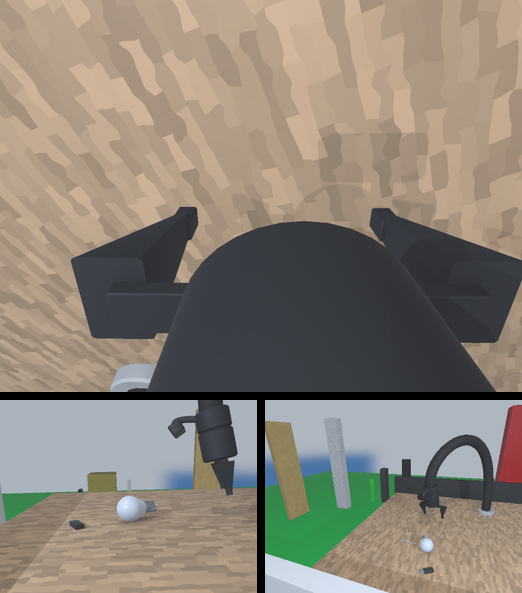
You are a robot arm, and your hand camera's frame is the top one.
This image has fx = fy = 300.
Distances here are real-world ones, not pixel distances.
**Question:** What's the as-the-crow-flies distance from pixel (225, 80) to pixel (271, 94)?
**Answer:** Looks like 2.8 centimeters.

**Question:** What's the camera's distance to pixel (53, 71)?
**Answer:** Roughly 17.6 centimeters.

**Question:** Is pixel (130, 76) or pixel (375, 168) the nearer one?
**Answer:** Pixel (130, 76) is closest.

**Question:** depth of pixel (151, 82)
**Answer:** Somewhere near 17.8 centimeters.

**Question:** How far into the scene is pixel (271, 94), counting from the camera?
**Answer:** Maybe 17.9 centimeters.

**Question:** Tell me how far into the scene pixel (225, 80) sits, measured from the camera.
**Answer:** Its depth is about 17.5 centimeters.

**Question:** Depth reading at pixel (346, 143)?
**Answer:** Around 19.5 centimeters.

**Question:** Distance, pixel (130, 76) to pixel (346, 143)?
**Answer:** About 13.8 centimeters.

